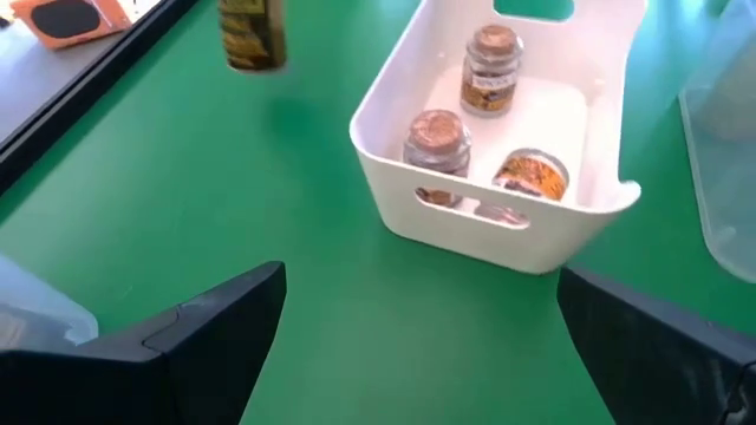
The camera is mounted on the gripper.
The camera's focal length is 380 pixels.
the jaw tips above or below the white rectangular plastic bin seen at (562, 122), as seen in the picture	below
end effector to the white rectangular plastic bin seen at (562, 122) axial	205 mm
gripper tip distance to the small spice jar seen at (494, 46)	211 mm
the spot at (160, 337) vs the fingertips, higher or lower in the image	lower
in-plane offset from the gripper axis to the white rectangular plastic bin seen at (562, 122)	129 mm to the right, then 23 mm up
